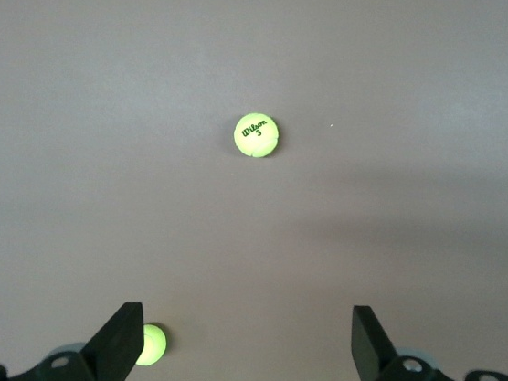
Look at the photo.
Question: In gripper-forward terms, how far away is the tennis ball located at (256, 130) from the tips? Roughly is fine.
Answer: around 15 inches

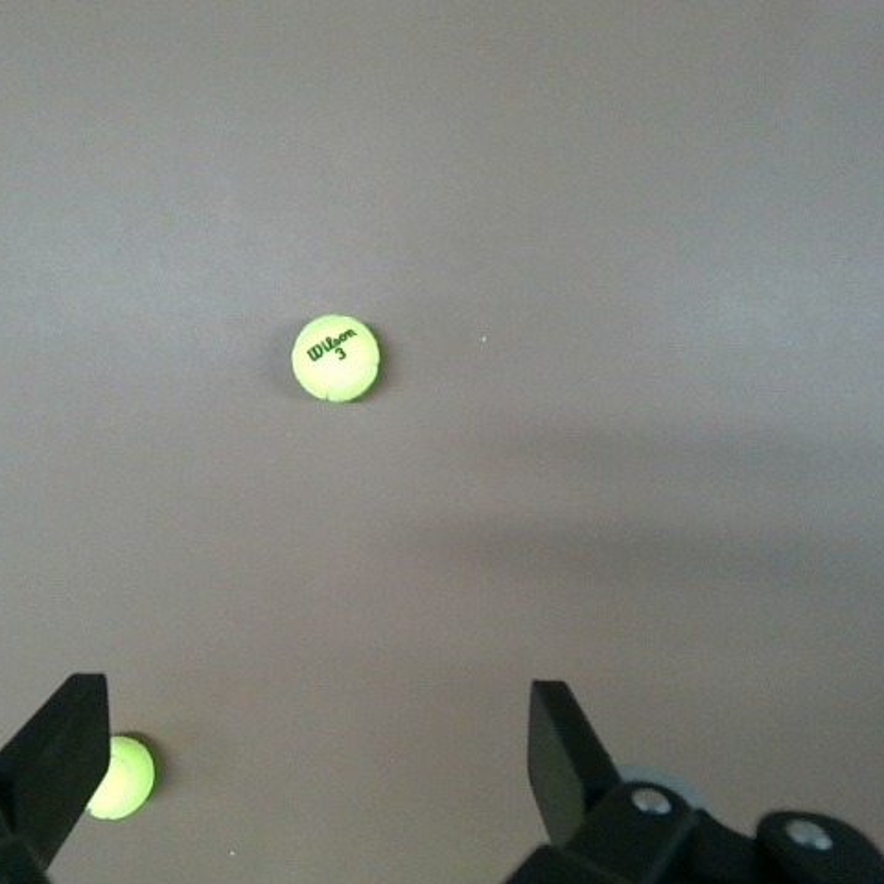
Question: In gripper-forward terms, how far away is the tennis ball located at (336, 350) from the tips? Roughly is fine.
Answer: around 15 inches

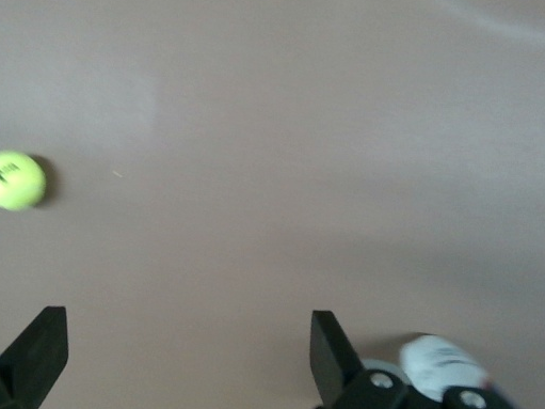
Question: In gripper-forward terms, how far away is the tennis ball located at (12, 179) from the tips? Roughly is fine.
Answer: around 12 inches

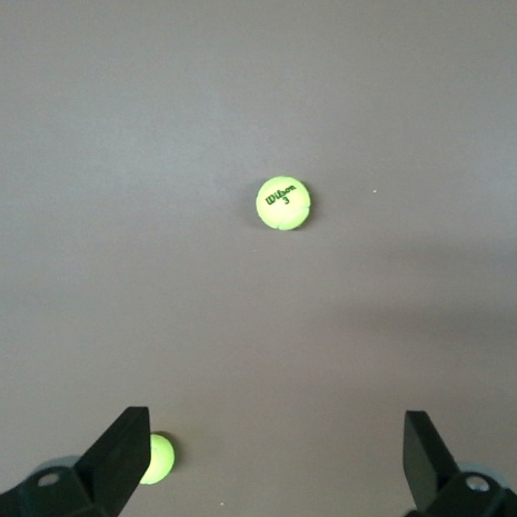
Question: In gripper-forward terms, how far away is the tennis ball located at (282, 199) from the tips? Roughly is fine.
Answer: around 15 inches

